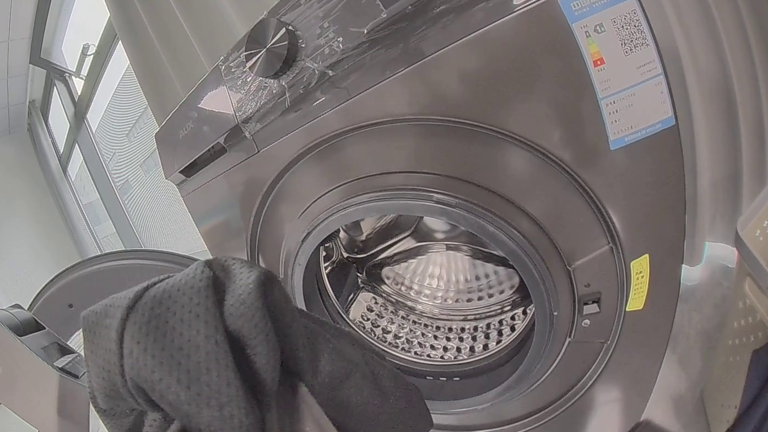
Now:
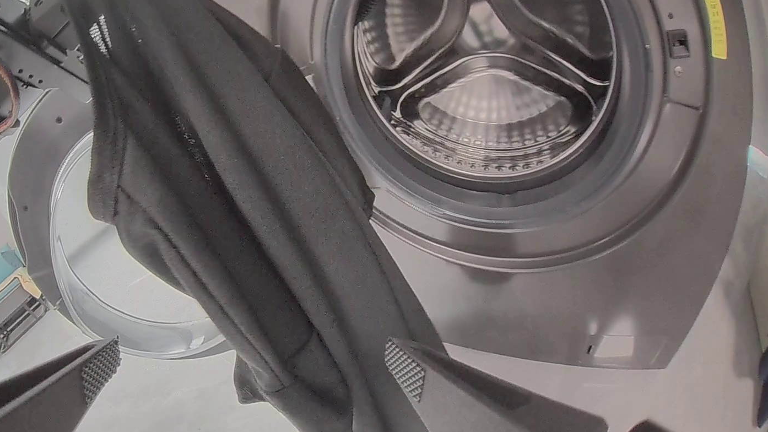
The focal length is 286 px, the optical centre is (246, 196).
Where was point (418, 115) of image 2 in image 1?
[382, 281]
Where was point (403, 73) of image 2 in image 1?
[369, 246]
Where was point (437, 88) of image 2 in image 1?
[398, 261]
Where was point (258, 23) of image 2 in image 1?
[239, 244]
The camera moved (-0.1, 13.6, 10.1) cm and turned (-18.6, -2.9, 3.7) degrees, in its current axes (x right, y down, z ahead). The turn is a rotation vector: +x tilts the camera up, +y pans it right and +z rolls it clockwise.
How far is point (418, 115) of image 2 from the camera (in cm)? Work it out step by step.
Same point in image 1: (382, 281)
Lens distortion: too large to triangulate
Depth ≈ 52.1 cm
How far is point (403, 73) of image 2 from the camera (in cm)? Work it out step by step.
Same point in image 1: (369, 246)
Lens distortion: too large to triangulate
Depth ≈ 49.3 cm
